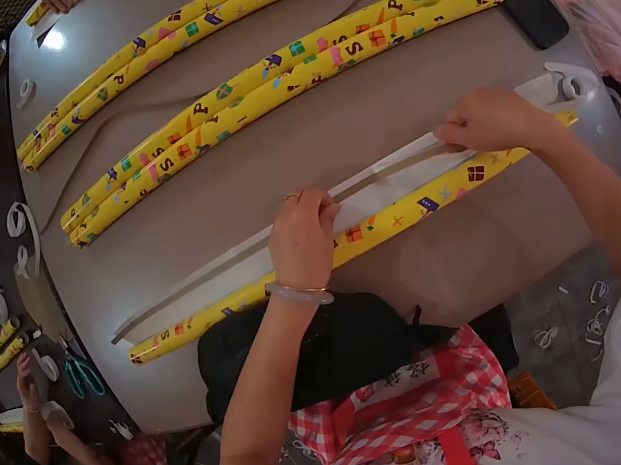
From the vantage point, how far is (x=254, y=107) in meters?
0.356

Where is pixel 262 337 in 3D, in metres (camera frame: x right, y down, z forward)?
(-0.048, 0.102, 0.311)

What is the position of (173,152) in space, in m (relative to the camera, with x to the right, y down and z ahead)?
(-0.169, -0.094, 0.372)

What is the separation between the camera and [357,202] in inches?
15.09

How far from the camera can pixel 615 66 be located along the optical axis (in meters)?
0.454

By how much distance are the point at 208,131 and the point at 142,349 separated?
0.320m

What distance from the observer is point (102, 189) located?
393mm

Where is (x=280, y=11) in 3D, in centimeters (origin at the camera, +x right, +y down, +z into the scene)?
(-4.8, -28.7, 36.3)

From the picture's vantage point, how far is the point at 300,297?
0.308 metres

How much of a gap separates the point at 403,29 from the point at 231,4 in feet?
0.706

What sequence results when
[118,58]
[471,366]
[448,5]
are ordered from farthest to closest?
[471,366] → [118,58] → [448,5]

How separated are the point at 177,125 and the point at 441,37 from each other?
0.338 meters

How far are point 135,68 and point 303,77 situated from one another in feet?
0.792

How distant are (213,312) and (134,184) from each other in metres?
0.192

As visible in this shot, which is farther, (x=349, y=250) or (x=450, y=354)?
(x=450, y=354)

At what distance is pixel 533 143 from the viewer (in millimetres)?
231

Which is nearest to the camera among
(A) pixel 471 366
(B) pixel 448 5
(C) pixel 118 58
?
(B) pixel 448 5

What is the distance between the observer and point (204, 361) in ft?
1.332

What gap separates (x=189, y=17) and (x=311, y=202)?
0.987 feet

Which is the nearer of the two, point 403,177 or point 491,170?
point 491,170

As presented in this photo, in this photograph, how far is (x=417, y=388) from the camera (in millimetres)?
429

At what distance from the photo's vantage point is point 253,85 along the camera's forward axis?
347 millimetres

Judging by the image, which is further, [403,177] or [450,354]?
[450,354]
